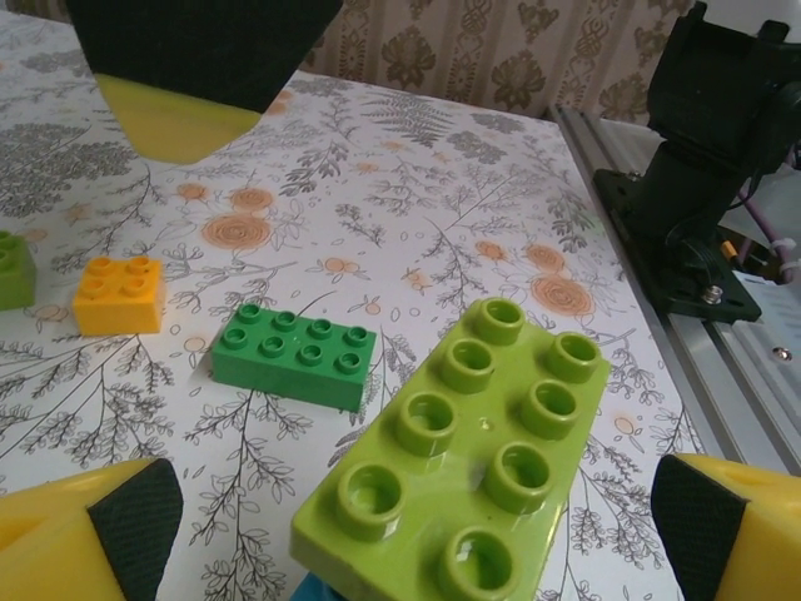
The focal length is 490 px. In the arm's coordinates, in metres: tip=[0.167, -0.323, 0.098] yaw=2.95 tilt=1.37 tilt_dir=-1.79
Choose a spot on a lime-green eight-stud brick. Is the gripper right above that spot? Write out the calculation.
Lime-green eight-stud brick: at (463, 463)
Going straight down, the gripper lands at: (414, 479)
Error right in the image ≈ 0.005 m
Error up in the image ≈ -0.009 m, after correcting for the viewing angle (in raw pixels, the point is above the landing spot)
Image right, in the arm's axes = (cos(yaw), sin(yaw)) = (cos(2.95), sin(2.95)) = (-0.982, 0.190)
Image up, in the arm's axes = (-sin(yaw), cos(yaw)) = (-0.190, -0.982)
Move = error right · image right + error up · image up = 0.005 · (-0.982, 0.190) + (-0.009) · (-0.190, -0.982) = (-0.003, 0.010) m
Goal = tip + move = (0.167, -0.323) + (-0.003, 0.010) = (0.164, -0.313) m
Distance to move = √((-0.003)² + 0.010²) = 0.010 m
Lined up (within 0.02 m)? 0.010 < 0.02, so yes
